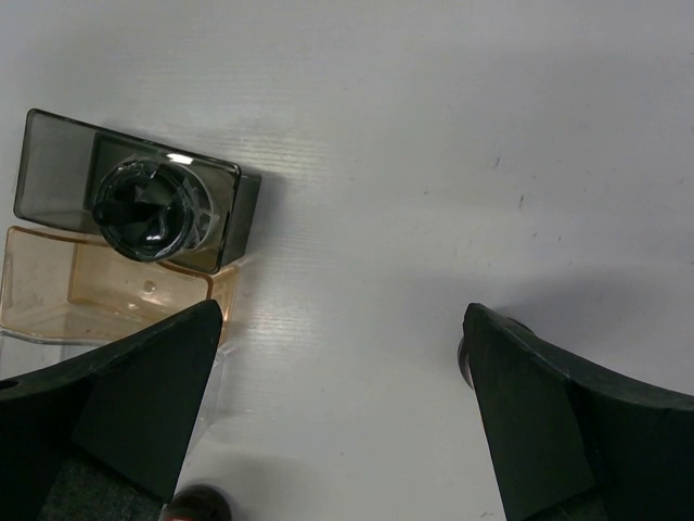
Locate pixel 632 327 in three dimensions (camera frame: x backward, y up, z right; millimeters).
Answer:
(-347, -57, 228)

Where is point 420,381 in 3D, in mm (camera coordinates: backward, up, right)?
(-368, -106, 56)

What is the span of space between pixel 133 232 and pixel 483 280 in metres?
0.260

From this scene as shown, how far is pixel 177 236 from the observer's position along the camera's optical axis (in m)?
0.251

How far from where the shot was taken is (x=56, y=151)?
1.052ft

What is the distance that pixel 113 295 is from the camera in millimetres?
381

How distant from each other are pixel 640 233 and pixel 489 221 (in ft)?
0.391

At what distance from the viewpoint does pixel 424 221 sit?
35.0cm

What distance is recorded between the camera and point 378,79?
338 mm

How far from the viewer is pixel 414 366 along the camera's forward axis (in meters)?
0.367

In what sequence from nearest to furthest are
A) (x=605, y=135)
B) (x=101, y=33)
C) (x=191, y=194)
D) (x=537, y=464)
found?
(x=537, y=464), (x=191, y=194), (x=605, y=135), (x=101, y=33)

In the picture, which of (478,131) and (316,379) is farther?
(316,379)

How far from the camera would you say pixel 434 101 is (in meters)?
0.336

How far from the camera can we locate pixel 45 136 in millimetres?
305

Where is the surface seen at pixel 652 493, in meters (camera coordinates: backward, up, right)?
(-0.057, -0.032, 0.040)

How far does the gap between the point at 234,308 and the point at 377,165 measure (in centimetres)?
17.4

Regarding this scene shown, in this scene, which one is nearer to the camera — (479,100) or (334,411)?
(479,100)

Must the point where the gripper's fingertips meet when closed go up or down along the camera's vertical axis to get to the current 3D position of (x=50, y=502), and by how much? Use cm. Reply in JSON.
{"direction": "down", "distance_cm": 2.4}

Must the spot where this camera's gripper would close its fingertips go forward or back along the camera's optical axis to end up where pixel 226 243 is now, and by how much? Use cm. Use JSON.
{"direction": "forward", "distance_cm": 15.2}

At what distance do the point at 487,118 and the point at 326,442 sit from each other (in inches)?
12.15

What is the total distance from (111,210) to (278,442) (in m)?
0.262

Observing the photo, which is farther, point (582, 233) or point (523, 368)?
point (582, 233)

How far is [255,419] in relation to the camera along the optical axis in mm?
386

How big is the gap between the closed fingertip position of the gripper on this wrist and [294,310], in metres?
0.227

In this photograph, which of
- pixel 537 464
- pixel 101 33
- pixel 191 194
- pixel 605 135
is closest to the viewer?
pixel 537 464

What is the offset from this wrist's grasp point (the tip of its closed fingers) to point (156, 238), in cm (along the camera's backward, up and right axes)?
(-10.2, 3.0, -11.3)

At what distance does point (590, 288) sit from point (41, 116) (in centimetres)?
43.6
